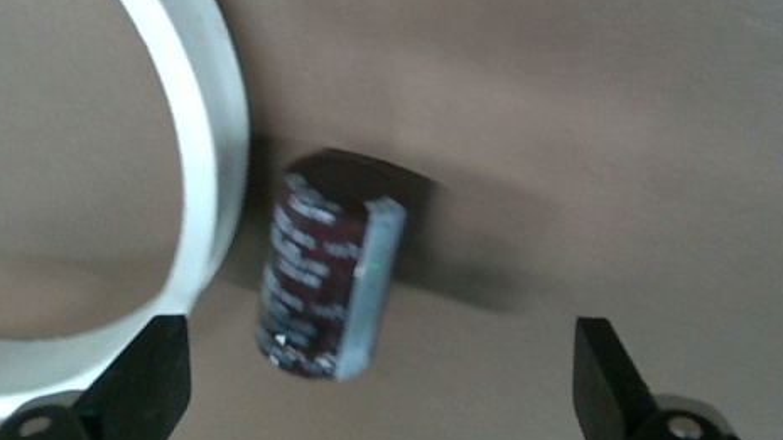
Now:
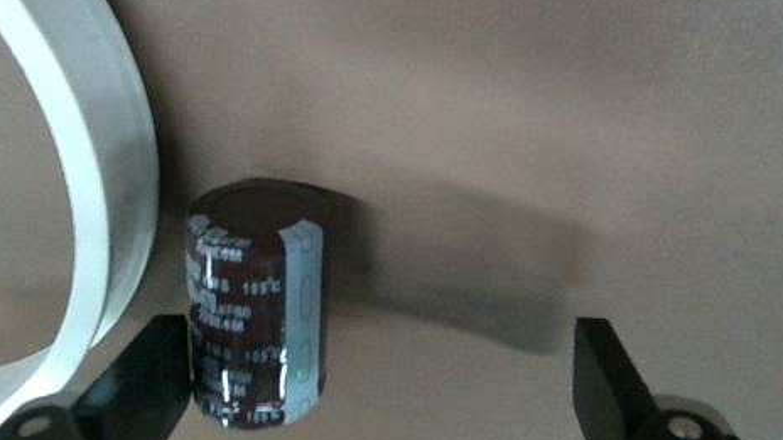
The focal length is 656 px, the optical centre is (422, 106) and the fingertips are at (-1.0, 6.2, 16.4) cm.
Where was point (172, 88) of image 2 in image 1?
[263, 69]
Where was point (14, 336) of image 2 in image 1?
[101, 305]
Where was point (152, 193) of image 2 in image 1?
[242, 167]
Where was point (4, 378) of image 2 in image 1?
[94, 343]
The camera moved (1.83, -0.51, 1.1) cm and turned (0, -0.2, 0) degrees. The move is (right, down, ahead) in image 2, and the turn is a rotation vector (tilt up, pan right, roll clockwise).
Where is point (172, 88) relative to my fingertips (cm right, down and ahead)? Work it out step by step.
In image 1: (263, 69)
Lens distortion: small
Corrected for the turn = (263, 69) rotated by (0, 0.2, 0) degrees = (265, 69)
Parallax in x = 265 - 172 = 93 px
Pixels from centre = 265 - 422 = -157 px
Depth = (focal length * move right - pixels from centre * move ahead) / parallax = (656 * 1.83 - (-157) * 1.1) / 93 = (1200.48 - (-172.7)) / 93 = 1373.18 / 93 = 14.8 cm
Right of the camera = (x - centre x) * depth / focal length = (172 - 422) * 14.8 / 656 = -5.6 cm
Down from the camera = (y - centre y) * depth / focal length = (88 - 106) * 14.8 / 656 = -0.4 cm
From the fingertips = (right, down, depth) - fingertips = (-5.6, -0.4, 14.8) - (-1.0, 6.2, 16.4) = (-4.6, -6.6, -1.6) cm
Between the fingers? no
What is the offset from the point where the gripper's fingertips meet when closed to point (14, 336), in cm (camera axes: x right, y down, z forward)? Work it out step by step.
In image 1: (101, 305)
Lens distortion: small
Corrected for the turn = (101, 305) rotated by (0, 0.2, 0) degrees = (104, 305)
Parallax in x = 104 - 14 = 90 px
Pixels from centre = 104 - 422 = -318 px
Depth = (focal length * move right - pixels from centre * move ahead) / parallax = (656 * 1.83 - (-318) * 1.1) / 90 = (1200.48 - (-349.8)) / 90 = 1550.28 / 90 = 17.2 cm
Right of the camera = (x - centre x) * depth / focal length = (14 - 422) * 17.2 / 656 = -10.7 cm
Down from the camera = (y - centre y) * depth / focal length = (336 - 106) * 17.2 / 656 = 6.0 cm
From the fingertips = (right, down, depth) - fingertips = (-10.7, 6.0, 17.2) - (-1.0, 6.2, 16.4) = (-9.7, -0.2, 0.8) cm
Between the fingers? no
